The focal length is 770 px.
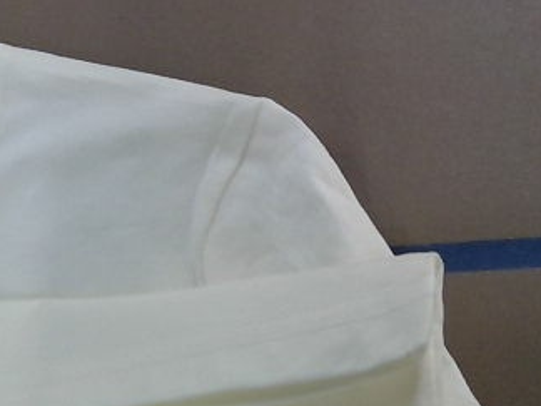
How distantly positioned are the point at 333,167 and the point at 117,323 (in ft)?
0.297

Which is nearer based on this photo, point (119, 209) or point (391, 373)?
point (391, 373)

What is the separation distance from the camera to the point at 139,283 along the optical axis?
273 mm

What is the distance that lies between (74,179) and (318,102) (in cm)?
9.5

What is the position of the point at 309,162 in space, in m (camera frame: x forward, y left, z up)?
(0.271, -0.014, 0.014)

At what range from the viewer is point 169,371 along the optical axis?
0.255 metres

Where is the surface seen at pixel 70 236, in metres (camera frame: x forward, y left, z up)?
(0.284, 0.072, -0.012)

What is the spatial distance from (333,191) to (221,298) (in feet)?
0.172

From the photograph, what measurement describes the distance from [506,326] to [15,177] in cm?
18.5

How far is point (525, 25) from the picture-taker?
26.8 centimetres

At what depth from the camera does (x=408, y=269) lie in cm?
24.7

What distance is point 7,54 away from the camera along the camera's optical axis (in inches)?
12.27

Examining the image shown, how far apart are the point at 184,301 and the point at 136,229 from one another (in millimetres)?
34

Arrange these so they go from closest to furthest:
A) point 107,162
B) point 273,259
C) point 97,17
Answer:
point 273,259 → point 107,162 → point 97,17

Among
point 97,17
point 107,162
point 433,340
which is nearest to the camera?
point 433,340

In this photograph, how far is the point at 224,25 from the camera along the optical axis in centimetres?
29.6

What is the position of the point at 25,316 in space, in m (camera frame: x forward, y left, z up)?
(0.278, 0.085, -0.039)

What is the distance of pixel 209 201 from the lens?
276 mm

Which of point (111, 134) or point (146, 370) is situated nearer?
point (146, 370)

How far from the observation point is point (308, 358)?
24.5 centimetres

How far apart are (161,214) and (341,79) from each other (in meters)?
0.081

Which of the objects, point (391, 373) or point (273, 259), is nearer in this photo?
point (391, 373)

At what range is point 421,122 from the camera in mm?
268
